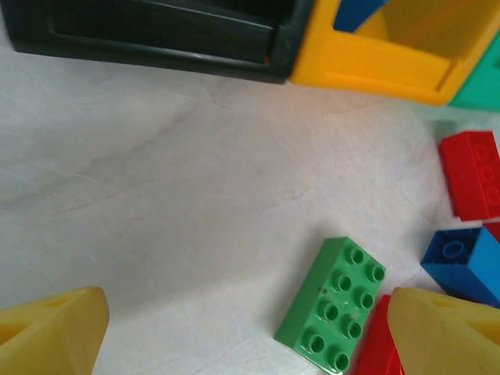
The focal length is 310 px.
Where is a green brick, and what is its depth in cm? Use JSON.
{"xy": [323, 323], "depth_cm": 14.8}
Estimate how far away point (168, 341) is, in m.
0.138
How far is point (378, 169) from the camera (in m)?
0.208
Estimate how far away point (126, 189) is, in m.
0.145
